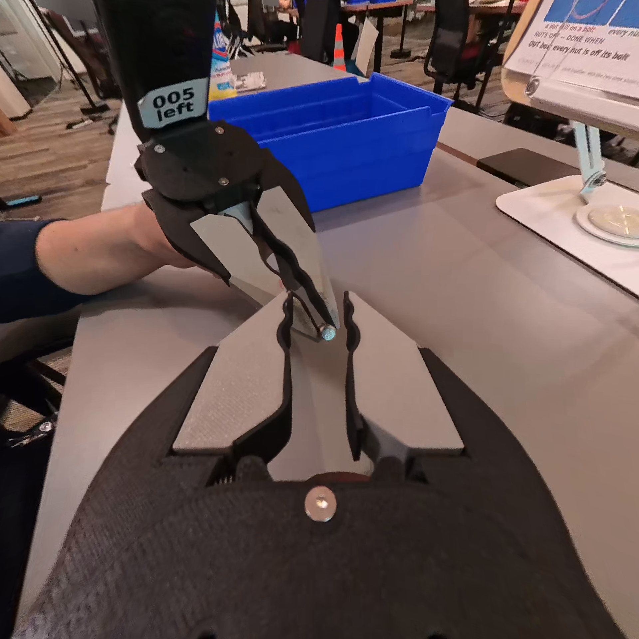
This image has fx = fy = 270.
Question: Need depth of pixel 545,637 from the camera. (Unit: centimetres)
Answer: roughly 3.6 cm

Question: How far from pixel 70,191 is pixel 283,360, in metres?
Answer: roughly 3.279 m

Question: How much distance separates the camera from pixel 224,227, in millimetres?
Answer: roughly 160 mm

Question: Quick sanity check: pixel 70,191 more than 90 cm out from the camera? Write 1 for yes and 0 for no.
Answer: 1

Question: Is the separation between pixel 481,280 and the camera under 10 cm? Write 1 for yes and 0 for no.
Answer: 0

